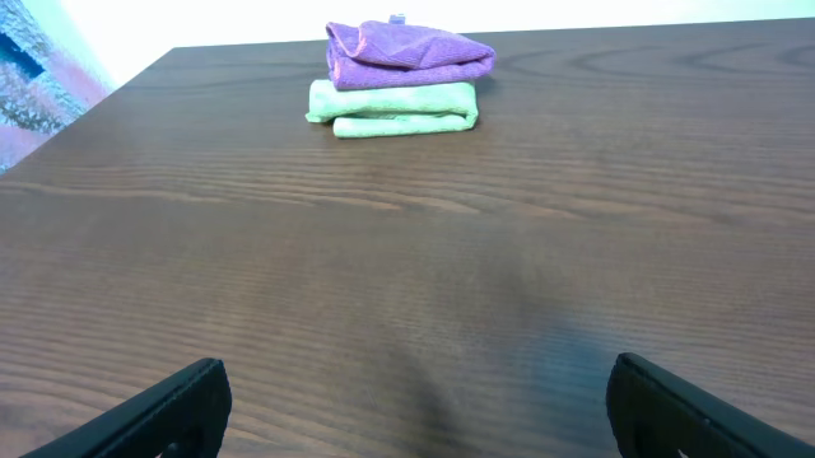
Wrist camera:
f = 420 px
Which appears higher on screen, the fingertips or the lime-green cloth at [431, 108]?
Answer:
The lime-green cloth at [431, 108]
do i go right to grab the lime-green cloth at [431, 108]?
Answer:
Yes
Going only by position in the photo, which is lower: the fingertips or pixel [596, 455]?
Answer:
Pixel [596, 455]
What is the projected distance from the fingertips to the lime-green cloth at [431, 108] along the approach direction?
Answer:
32.3 cm
